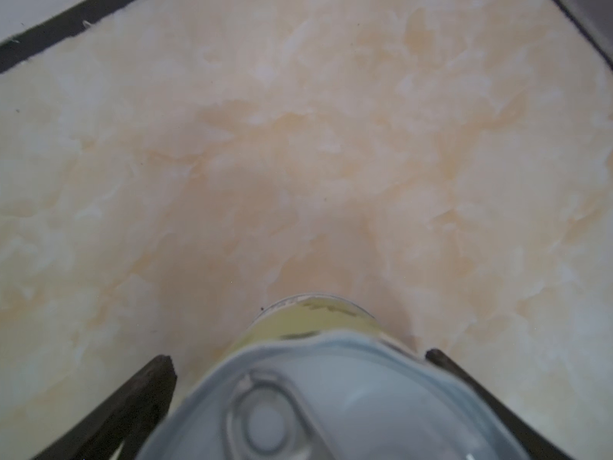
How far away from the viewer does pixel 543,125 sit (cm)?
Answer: 11.9
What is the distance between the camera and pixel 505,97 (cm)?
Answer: 12.1
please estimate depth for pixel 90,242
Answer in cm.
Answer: 11.0
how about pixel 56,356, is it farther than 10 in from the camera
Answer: no
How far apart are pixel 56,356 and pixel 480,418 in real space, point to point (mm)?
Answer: 152
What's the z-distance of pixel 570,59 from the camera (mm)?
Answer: 123
